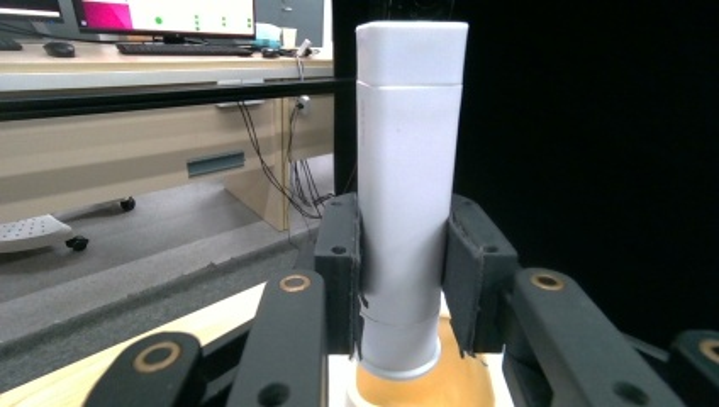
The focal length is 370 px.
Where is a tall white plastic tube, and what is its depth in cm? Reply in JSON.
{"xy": [411, 51], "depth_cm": 7.5}
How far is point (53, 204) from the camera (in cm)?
106.6
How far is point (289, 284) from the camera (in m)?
0.071
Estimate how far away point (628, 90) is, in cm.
68.3
